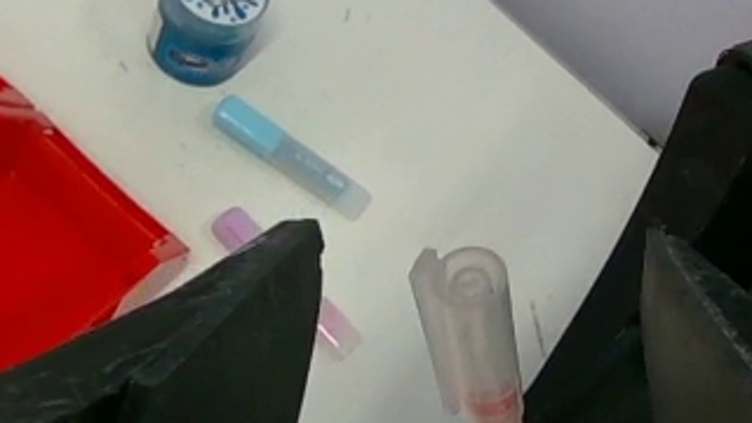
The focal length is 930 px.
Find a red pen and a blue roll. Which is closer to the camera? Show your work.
Red pen: pixel (468, 384), depth ≈ 15.2 cm
Blue roll: pixel (212, 1), depth ≈ 57.9 cm
Depths: 15.2 < 57.9
Closer: red pen
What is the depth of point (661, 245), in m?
0.133
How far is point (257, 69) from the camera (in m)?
0.655
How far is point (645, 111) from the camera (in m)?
0.856
